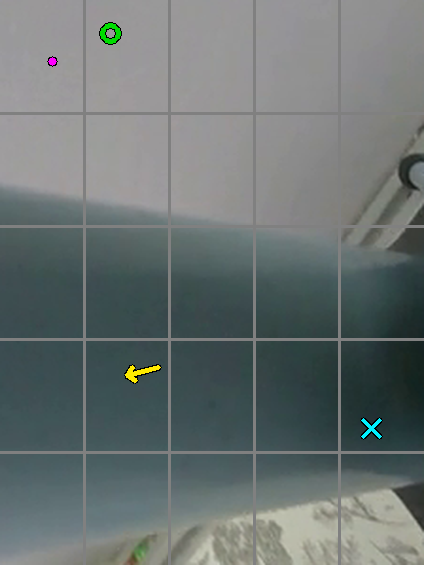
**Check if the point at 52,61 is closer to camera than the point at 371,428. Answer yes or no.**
No.

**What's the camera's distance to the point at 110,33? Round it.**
Relative to the camera, the point at 110,33 sits at a depth of 31 cm.

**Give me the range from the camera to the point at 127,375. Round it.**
From where the picture was taken, the point at 127,375 is about 5 cm away.

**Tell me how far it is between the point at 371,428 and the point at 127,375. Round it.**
Measured point to point, the point at 371,428 and the point at 127,375 are 2 cm apart.

